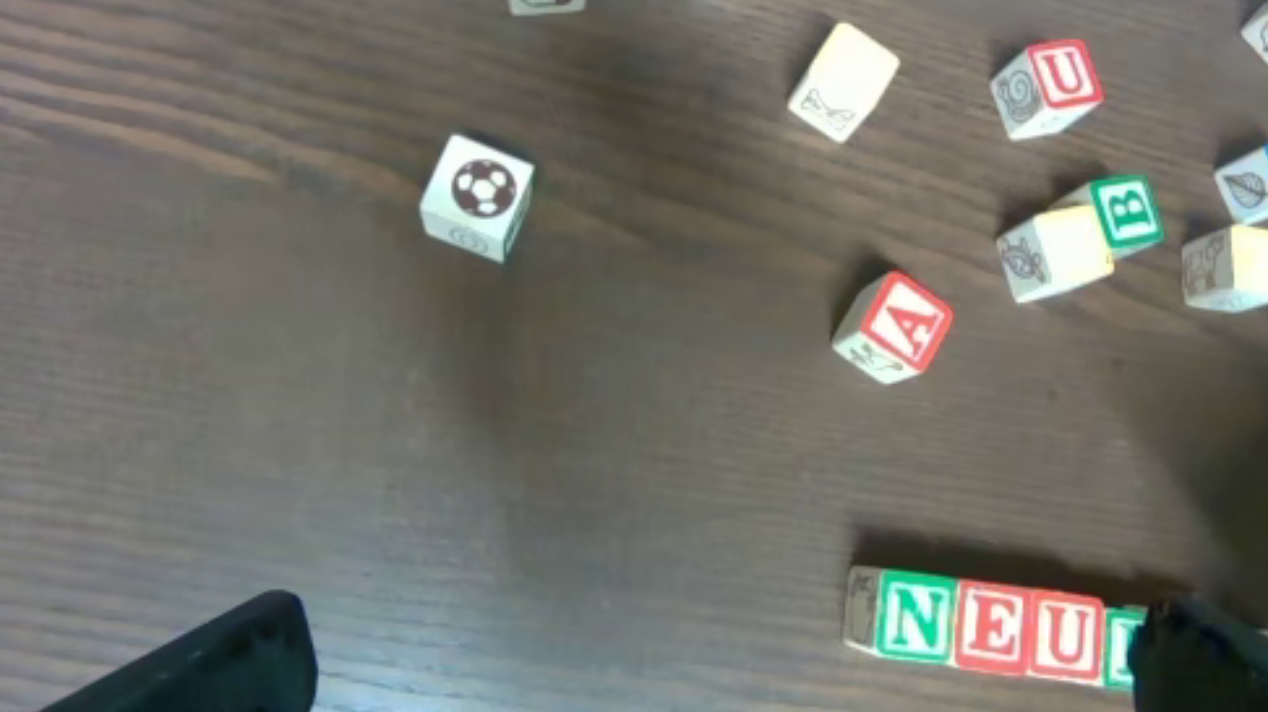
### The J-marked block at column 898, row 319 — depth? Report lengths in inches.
Its depth is about 12.5 inches.

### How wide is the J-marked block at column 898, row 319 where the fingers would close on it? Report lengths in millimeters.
Maybe 36 millimeters.

